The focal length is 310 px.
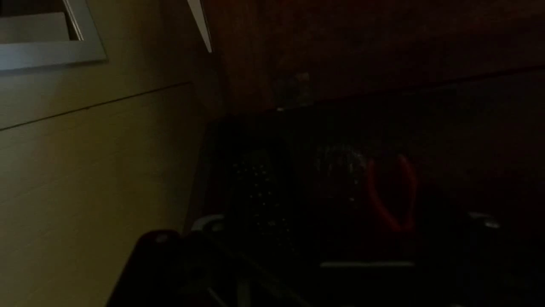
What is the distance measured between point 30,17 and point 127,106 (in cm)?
23.2

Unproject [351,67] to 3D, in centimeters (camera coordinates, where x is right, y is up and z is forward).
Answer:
(7.3, 8.3, 29.4)

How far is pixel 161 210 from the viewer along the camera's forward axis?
758 mm

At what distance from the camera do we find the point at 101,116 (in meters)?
0.662

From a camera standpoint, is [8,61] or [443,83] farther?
[8,61]

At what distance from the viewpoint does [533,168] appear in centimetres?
26.8

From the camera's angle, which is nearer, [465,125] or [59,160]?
[465,125]

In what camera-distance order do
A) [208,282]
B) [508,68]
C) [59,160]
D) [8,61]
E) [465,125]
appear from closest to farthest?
[208,282], [508,68], [465,125], [8,61], [59,160]

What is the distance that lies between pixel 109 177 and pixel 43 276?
21.0 centimetres

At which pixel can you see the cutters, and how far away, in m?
[400, 224], 0.330 m

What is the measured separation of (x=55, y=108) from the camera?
0.579 metres

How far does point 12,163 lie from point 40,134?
6.5 centimetres

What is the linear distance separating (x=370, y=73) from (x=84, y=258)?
1.958ft

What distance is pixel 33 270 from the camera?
1.684ft

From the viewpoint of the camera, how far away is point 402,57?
0.275 meters

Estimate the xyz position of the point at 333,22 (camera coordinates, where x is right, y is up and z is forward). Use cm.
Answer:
(5.4, 12.2, 28.7)

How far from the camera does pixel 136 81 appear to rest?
75.6 centimetres

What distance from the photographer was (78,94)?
2.050 ft
